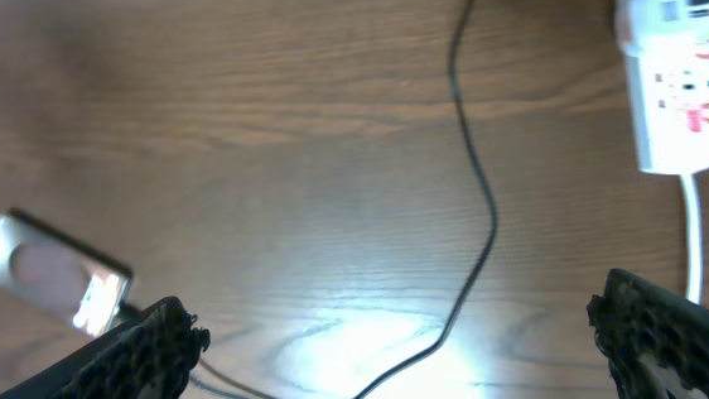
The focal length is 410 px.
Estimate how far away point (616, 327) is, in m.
0.087
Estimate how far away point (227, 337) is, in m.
0.412
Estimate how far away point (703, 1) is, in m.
0.306
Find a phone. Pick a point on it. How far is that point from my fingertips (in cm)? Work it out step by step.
Where the fingertips would meet: at (378, 320), depth ≈ 9.5 cm
Phone: at (43, 265), depth ≈ 43.4 cm
Forward = object depth - fingertip depth = 43.4 - 9.5 = 33.9 cm
Right of the fingertips ≈ -36.0 cm
Down from the fingertips ≈ 6.8 cm
Straight-line distance = √(forward² + right² + down²) = √(33.9² + (-36.0)² + 6.8²) = 49.9 cm
